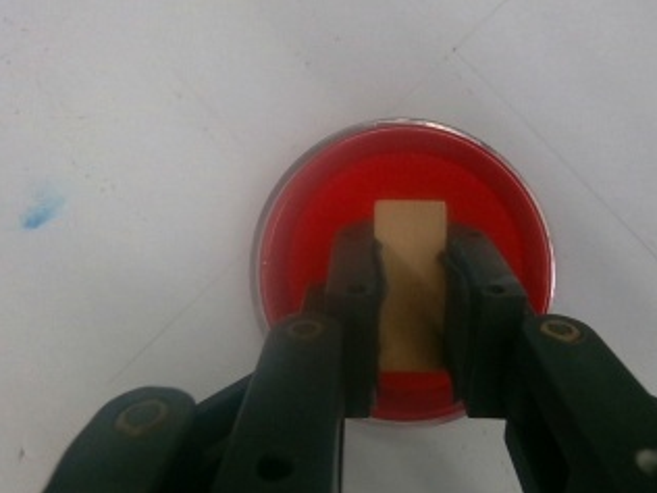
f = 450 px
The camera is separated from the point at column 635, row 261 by 13 cm.
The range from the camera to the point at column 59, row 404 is 13 cm.
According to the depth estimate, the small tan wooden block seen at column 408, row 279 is 9 cm from the camera.
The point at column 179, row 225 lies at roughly 13 cm from the camera.
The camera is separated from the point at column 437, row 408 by 11 cm.
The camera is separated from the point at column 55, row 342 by 13 cm.
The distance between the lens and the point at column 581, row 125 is 13 cm.
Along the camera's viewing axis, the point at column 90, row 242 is 13 cm out.
